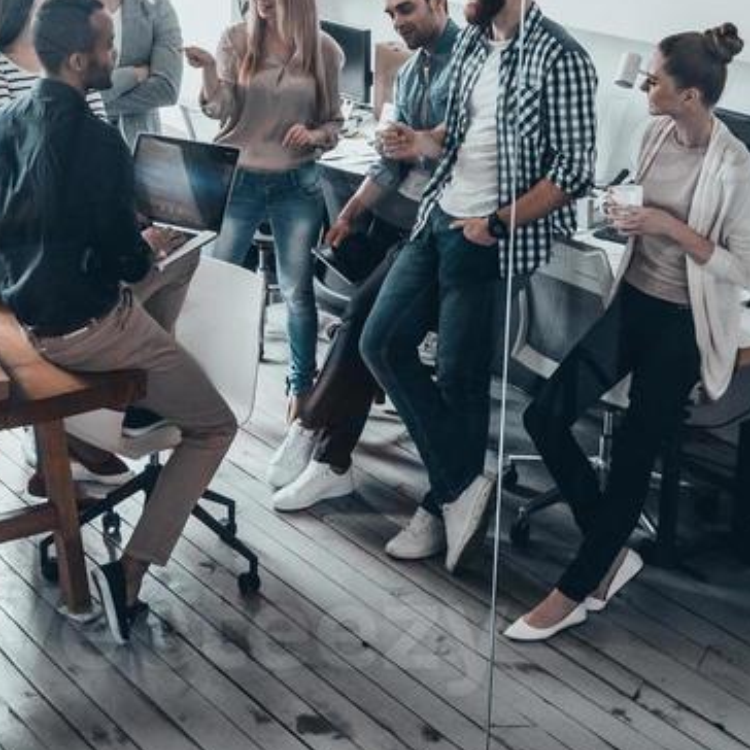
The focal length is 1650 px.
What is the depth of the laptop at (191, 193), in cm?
248.8
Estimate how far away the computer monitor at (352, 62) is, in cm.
263.9
